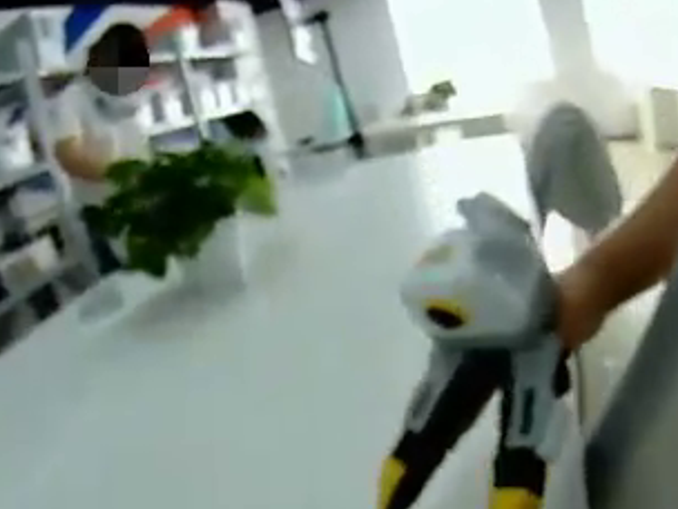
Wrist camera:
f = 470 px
**Would point x=21, y=56 be farther from the viewpoint than point x=181, y=311? Reply YES or NO.**
YES

**Tell me if point x=411, y=32 is farther away than point x=349, y=152. Reply YES or NO.**
YES

**Okay, how far behind point x=500, y=215 does point x=545, y=74 sit (m)? Just the number.**
4.48

**If I'm looking through this camera, how far away is point x=183, y=32 (m)? Just the number.**
3.38

**how far between point x=21, y=56 and point x=183, y=32
[m] Just the number.**
1.64

**Judging from the image, how far is point x=349, y=152 from point x=500, y=215 (m)? Just the number.**
1.99

